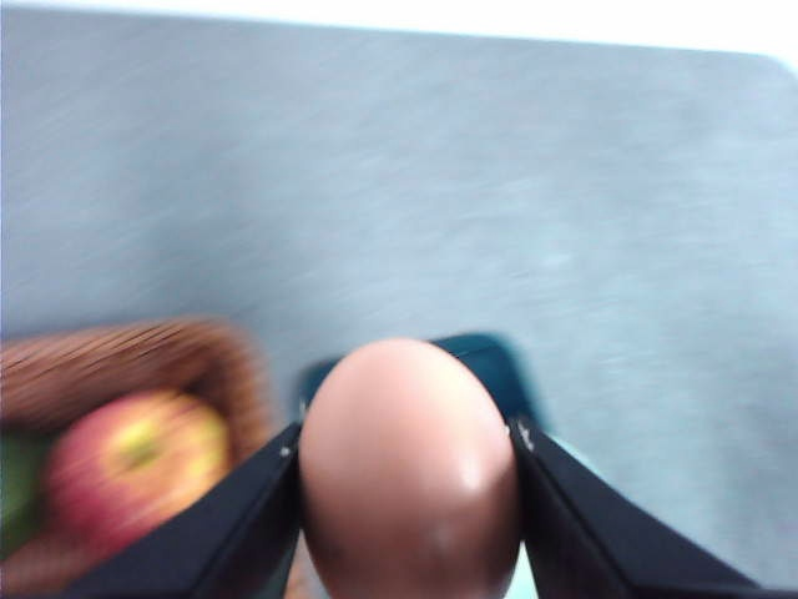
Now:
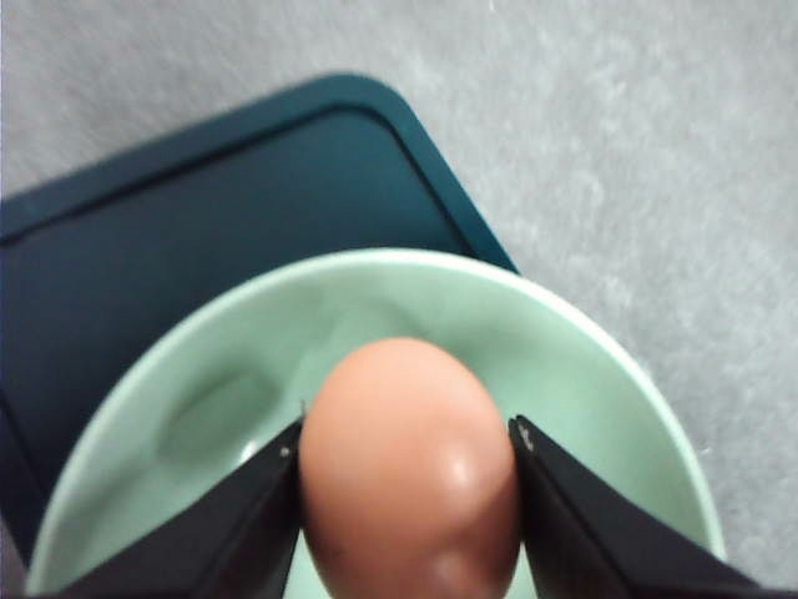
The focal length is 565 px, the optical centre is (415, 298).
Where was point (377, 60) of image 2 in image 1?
[506, 328]
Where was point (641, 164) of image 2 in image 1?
[626, 412]
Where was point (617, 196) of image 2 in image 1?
[612, 426]
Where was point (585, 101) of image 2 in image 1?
[602, 373]
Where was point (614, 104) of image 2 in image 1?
[616, 377]
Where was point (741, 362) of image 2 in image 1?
hidden
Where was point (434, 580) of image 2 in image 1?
moved
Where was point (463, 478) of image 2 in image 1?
moved
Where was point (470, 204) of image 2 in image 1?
[543, 412]
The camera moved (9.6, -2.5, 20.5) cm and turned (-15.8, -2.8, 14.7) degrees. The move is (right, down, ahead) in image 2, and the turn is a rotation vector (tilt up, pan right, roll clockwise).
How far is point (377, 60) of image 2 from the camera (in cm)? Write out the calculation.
Same point in image 1: (506, 328)
Lens distortion: small
Without the rotation = (506, 328) rotated by (15.8, 2.8, -14.7) degrees = (522, 142)
Shift in x = 522 - 377 = 145 px
Pixels from centre = 522 - 415 = 107 px
Depth = (focal length · move right - pixels from centre · move ahead) / shift = (565 · 9.6 - 107 · 20.5) / 145 = (5424 - 2193.5) / 145 = 3230.5 / 145 = 22.3 cm
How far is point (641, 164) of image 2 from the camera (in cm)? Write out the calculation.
Same point in image 1: (626, 412)
Lens distortion: small
Without the rotation = (626, 412) rotated by (15.8, 2.8, -14.7) degrees = (659, 195)
Shift in y = 195 - 164 = 31 px
Pixels from centre = 195 - 298 = -103 px
Depth = (focal length · move down - pixels from centre · move ahead) / shift = (565 · (-2.5) - (-103) · 20.5) / 31 = (-1412.5 - (-2111.5)) / 31 = 699 / 31 = 22.5 cm
